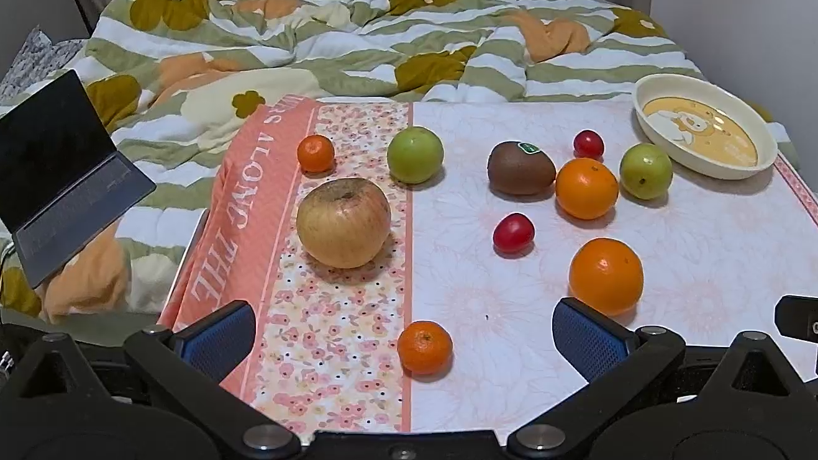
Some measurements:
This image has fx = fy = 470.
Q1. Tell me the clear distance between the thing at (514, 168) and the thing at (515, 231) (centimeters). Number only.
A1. 4.2

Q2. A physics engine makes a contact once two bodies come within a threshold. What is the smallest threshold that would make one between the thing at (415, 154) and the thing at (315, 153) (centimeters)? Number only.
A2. 5.5

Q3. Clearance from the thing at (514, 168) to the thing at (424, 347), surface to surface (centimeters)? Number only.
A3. 15.7

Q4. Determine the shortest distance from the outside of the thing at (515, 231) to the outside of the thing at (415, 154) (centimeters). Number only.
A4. 8.5

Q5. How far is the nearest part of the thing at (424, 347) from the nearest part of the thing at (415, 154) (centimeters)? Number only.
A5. 15.8

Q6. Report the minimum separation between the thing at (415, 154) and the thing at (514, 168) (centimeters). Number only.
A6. 4.2

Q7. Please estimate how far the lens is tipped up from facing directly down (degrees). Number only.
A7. 43

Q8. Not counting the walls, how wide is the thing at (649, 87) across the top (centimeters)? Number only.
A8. 19.0

